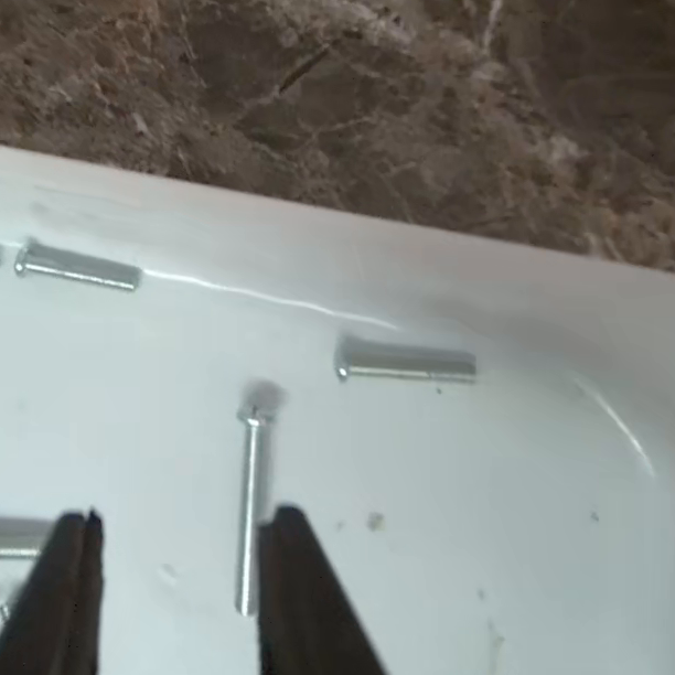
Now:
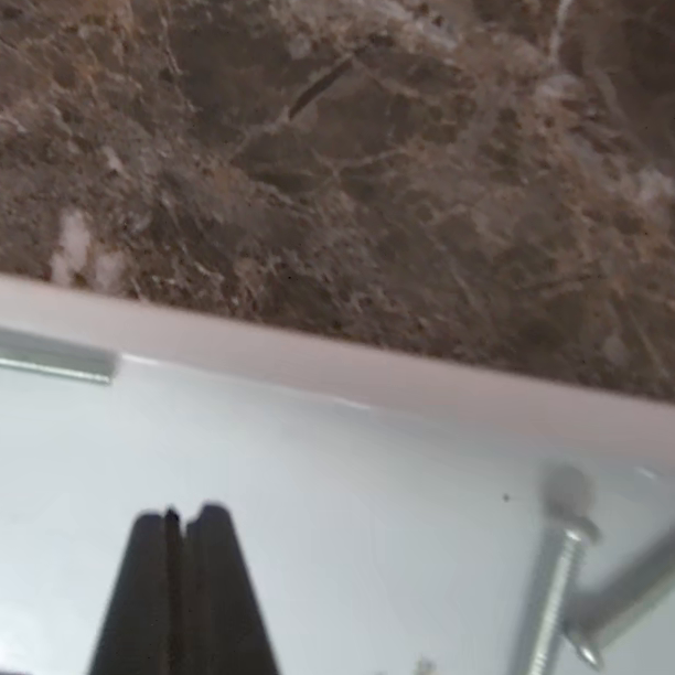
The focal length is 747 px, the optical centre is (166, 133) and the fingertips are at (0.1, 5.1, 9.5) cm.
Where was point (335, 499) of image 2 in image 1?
[308, 388]
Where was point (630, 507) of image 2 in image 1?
[533, 380]
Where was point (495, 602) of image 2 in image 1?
[431, 465]
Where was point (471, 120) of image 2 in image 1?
[421, 96]
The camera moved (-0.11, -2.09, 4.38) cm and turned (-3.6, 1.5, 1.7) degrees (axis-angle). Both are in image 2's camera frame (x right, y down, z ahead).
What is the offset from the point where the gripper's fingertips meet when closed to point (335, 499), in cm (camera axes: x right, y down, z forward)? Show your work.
Match in image 1: (308, 388)
Lens distortion: small
Corrected for the turn = (308, 388) rotated by (3.6, -1.5, -1.7) degrees = (292, 332)
Parallax in y = 332 - 499 = -167 px
Pixels from centre = 332 - 133 = 199 px
Depth = (focal length * move down - pixels from centre * move ahead) / parallax = (747 * (-2.09) - 199 * 4.38) / (-167) = (-1561.23 - 871.62) / (-167) = -2432.85 / (-167) = 14.6 cm
Right of the camera: about 3.3 cm
Down from the camera: about 6.7 cm
From the fingertips = (right, down, depth) - fingertips = (3.3, 6.7, 14.6) - (0.1, 5.1, 9.5) = (3.2, 1.6, 5.1) cm
Is that point where the fingertips would close? no
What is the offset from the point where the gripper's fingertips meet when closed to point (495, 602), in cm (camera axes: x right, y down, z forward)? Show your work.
Match in image 1: (431, 465)
Lens distortion: small
Corrected for the turn = (431, 465) rotated by (3.6, -1.5, -1.7) degrees = (412, 400)
Parallax in y = 400 - 602 = -202 px
Pixels from centre = 400 - 133 = 267 px
Depth = (focal length * move down - pixels from centre * move ahead) / parallax = (747 * (-2.09) - 267 * 4.38) / (-202) = (-1561.23 - 1169.46) / (-202) = -2730.69 / (-202) = 13.5 cm
Right of the camera: about 6.0 cm
Down from the camera: about 7.9 cm
From the fingertips = (right, down, depth) - fingertips = (6.0, 7.9, 13.5) - (0.1, 5.1, 9.5) = (5.9, 2.8, 4.0) cm
Is that point where the fingertips would close? no
